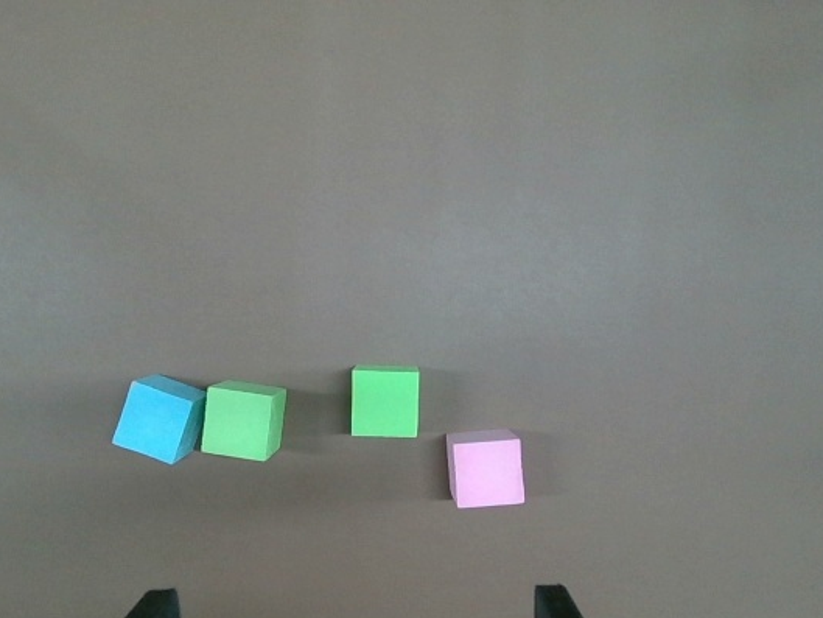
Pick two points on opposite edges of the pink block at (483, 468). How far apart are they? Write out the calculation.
Actual span ≈ 6.5 cm
Endpoints: (450, 471), (521, 465)
Span in the image = √((521 − 450)² + (471 − 465)²) = 71 px
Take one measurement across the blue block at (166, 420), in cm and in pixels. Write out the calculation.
Actual span ≈ 6.8 cm
Endpoints: (125, 406), (199, 431)
Span in the image = √((199 − 125)² + (431 − 406)²) = 78 px
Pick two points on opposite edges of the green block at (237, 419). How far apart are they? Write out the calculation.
Actual span ≈ 7.1 cm
Endpoints: (205, 415), (283, 425)
Span in the image = √((283 − 205)² + (425 − 415)²) = 79 px
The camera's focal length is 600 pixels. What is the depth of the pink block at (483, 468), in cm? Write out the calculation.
Depth = focal length × actual span ÷ span in the image = 600 × 6.5 ÷ 71 = 54.9 cm
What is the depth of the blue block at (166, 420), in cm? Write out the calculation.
Depth = focal length × actual span ÷ span in the image = 600 × 6.8 ÷ 78 = 52.3 cm
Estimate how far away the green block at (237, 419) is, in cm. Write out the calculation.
Depth = focal length × actual span ÷ span in the image = 600 × 7.1 ÷ 79 = 53.9 cm
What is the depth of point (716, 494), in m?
0.61
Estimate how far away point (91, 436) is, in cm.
60.2
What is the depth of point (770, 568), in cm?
61.6
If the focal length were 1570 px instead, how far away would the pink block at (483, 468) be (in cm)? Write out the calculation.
Depth = focal length × actual span ÷ span in the image = 1570 × 6.5 ÷ 71 = 143.7 cm
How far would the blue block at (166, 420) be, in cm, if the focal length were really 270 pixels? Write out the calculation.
Depth = focal length × actual span ÷ span in the image = 270 × 6.8 ÷ 78 = 23.5 cm
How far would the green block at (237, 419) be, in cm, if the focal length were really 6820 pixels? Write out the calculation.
Depth = focal length × actual span ÷ span in the image = 6820 × 7.1 ÷ 79 = 612.9 cm
